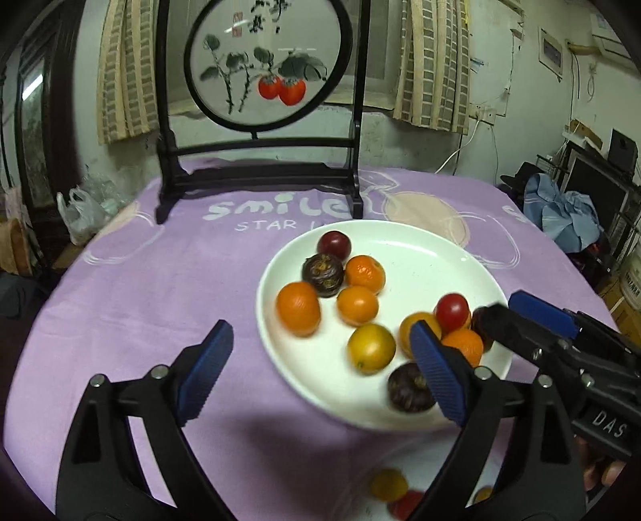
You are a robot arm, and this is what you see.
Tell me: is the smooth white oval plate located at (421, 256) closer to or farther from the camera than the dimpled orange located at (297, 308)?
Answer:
farther
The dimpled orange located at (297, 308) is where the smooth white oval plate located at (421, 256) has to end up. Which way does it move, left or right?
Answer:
left
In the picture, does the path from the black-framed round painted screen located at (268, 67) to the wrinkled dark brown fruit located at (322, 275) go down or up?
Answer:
down
